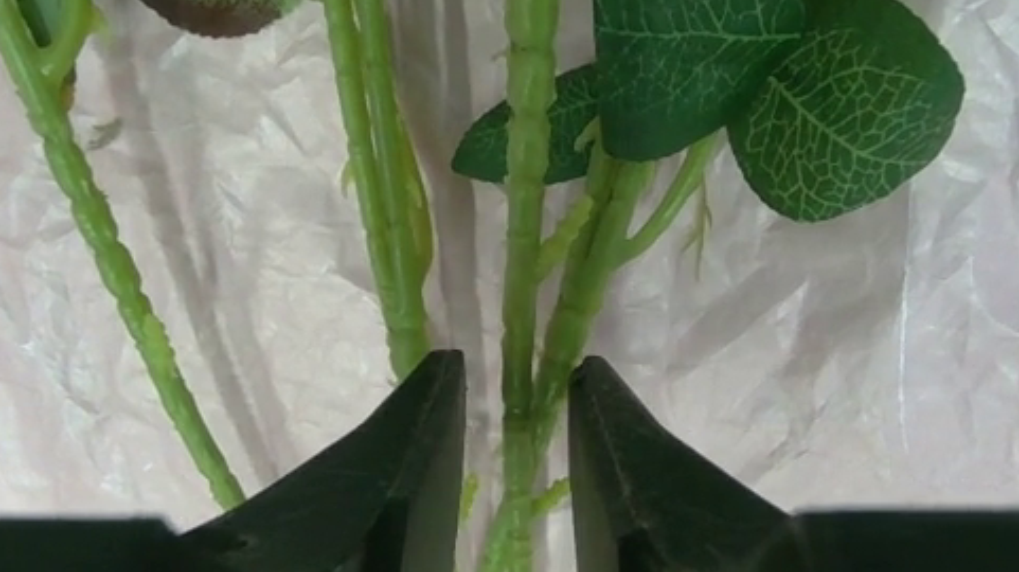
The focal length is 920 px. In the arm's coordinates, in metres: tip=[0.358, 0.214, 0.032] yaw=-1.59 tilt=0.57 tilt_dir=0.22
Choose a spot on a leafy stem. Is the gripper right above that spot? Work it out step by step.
Leafy stem: at (37, 85)
Spot straight below the gripper: (515, 364)
Gap right in the picture ≈ -0.070 m
Gap up in the picture ≈ 0.047 m
Picture right, in the arm's axes = (cos(yaw), sin(yaw)) = (cos(-1.59), sin(-1.59)) = (-0.019, -1.000)
Picture up, in the arm's axes = (-sin(yaw), cos(yaw)) = (1.000, -0.019)
Move = gap right × picture right + gap up × picture up = -0.070 × (-0.019, -1.000) + 0.047 × (1.000, -0.019) = (0.048, 0.069) m
New position = tip + move = (0.358, 0.214) + (0.048, 0.069) = (0.406, 0.283) m
Distance to move = √(0.048² + 0.069²) = 0.084 m
Lined up (within 0.02 m)? 0.084 ≥ 0.02, so no
